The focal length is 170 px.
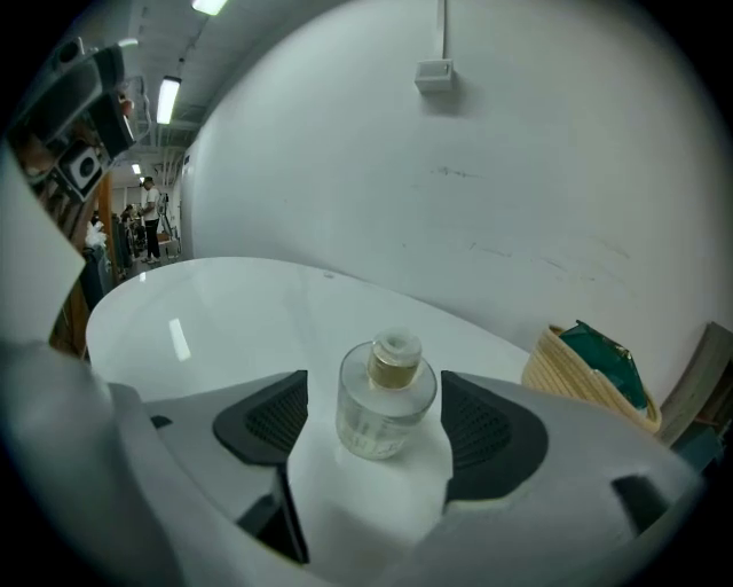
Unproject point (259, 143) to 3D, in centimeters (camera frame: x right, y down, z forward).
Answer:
(-55.6, -76.0, 63.9)

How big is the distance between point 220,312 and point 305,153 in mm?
593

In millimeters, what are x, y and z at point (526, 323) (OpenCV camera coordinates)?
(363, 74, 308)

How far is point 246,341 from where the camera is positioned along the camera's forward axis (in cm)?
24.1

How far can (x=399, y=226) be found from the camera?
41.6 cm

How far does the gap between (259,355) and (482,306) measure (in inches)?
17.78

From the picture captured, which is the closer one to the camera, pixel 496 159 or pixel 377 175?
pixel 496 159

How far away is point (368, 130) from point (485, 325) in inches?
23.69

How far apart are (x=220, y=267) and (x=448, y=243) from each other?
65.5 centimetres

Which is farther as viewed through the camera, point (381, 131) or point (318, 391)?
point (381, 131)

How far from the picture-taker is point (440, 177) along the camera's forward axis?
33.6cm

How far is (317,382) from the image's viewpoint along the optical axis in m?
0.206

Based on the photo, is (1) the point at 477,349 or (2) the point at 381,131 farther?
(2) the point at 381,131

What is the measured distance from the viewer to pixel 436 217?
0.365 meters

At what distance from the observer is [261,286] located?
1.281 ft

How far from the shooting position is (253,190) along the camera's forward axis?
2.388 ft

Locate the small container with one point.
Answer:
[386,394]

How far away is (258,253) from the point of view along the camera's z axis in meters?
0.807

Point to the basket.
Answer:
(590,376)
